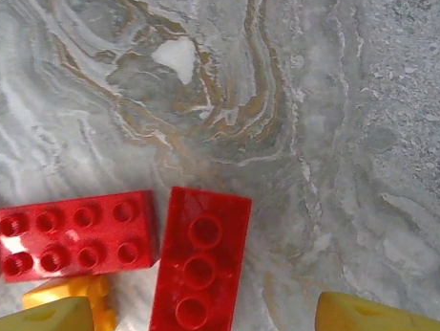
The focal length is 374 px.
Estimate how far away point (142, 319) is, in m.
0.169
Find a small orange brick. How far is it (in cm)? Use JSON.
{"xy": [101, 307], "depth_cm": 15.9}
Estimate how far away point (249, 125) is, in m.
0.167
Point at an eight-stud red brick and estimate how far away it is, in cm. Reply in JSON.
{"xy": [76, 234], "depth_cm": 15.2}
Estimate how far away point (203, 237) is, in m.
0.147
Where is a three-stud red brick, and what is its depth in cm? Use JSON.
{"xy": [199, 272], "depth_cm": 14.7}
